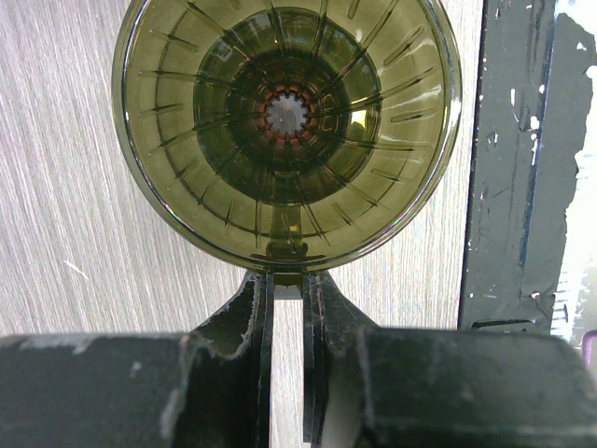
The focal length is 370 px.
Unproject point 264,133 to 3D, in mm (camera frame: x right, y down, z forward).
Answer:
(-17, -44, 176)

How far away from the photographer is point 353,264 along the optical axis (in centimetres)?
35.8

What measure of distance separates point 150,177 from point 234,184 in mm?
45

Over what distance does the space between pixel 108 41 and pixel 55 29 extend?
3.9 centimetres

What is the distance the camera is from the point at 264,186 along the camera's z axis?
6.40 inches

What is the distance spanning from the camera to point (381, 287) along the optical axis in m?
0.368

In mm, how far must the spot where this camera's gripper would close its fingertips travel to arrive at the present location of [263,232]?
23

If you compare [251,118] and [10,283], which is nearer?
[251,118]

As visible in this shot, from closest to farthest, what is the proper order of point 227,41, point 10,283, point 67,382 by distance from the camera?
point 67,382, point 227,41, point 10,283

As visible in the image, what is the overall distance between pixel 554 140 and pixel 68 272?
0.467 metres

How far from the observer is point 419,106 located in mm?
125

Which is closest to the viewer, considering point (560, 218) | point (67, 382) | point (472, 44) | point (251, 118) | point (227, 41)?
point (67, 382)

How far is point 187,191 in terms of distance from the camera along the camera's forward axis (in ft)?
0.409

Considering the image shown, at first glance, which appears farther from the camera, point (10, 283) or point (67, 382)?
point (10, 283)

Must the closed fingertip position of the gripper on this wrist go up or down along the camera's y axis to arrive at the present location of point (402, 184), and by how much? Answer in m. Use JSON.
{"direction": "up", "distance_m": 0.033}

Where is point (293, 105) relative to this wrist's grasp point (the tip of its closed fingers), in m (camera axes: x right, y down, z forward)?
(0.001, -0.075, 0.023)

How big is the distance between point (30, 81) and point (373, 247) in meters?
0.316

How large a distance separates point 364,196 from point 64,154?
0.281 m

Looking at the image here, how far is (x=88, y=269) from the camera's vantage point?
337 millimetres

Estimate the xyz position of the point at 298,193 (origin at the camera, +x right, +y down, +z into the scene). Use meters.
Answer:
(-0.001, -0.014, 0.163)

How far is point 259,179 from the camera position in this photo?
0.540 feet

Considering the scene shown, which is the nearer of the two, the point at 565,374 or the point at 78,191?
the point at 565,374

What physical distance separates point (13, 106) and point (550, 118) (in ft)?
1.519

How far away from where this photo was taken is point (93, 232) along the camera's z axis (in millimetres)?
328

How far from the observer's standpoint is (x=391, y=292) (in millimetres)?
370

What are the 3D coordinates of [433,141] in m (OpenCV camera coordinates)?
(0.044, -0.028, 0.120)

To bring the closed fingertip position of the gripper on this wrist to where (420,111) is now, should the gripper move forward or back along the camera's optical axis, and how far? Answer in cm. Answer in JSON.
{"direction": "back", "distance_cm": 2.5}
